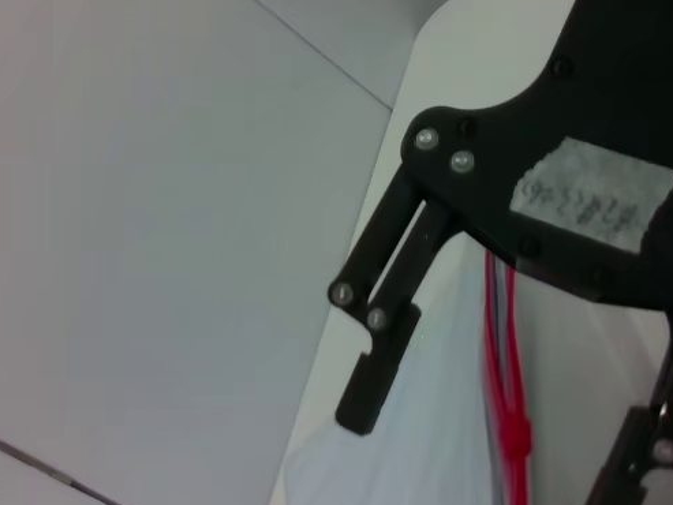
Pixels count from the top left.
Camera-to-surface at (12, 347) range in centimetres? A rough figure will do. Reply in plain English.
=> The distance between the camera and the surface at (12, 347) comes out to 44 centimetres.
Which sits closer to the camera, the surface at (378, 318) or the surface at (355, 479), in this frame? Reply in plain English.
=> Of the surface at (378, 318) and the surface at (355, 479), the shallower in depth is the surface at (378, 318).
the depth at the surface at (377, 148) in centimetres? A rough figure will do. Reply in plain English.
=> In this image, the depth of the surface at (377, 148) is roughly 67 centimetres.
In this picture, how far from the camera is the surface at (204, 347) in centimetres? A rough figure will do. Reply in plain English.
=> The surface at (204, 347) lies at roughly 51 centimetres from the camera.
What is the direct line distance between the surface at (204, 347) and the surface at (377, 148) in centimetres? A rough figure will do. Reply in plain English.
=> The surface at (204, 347) and the surface at (377, 148) sit about 24 centimetres from each other.
From where the camera is, is the surface at (10, 294) the more distant one compared to the surface at (470, 497)?
=> Yes.
Quick check: how far is the surface at (10, 294) from the surface at (378, 318) in centimetres? A rough figure will do. Reply in plain English.
=> The distance of the surface at (10, 294) from the surface at (378, 318) is about 33 centimetres.
